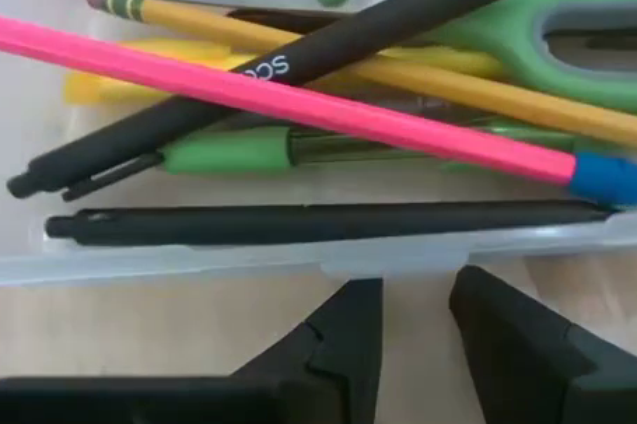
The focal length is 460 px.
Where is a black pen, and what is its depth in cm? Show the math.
Pixel: (290, 223)
Edge pixels: (46, 229), (605, 218)
Size in the image = sqrt((605 - 46)**2 + (229 - 218)**2) = 559 px
Physical size ~ 12.8 cm
Distance from the camera = focal length * physical size / size in the image = 460 * 12.8 / 559 = 10.5 cm
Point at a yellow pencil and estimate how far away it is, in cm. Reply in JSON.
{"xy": [549, 109], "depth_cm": 9.2}
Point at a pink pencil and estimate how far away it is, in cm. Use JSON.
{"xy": [328, 112], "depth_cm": 9.1}
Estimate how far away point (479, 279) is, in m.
0.10
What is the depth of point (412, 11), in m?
0.09
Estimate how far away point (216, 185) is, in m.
0.12
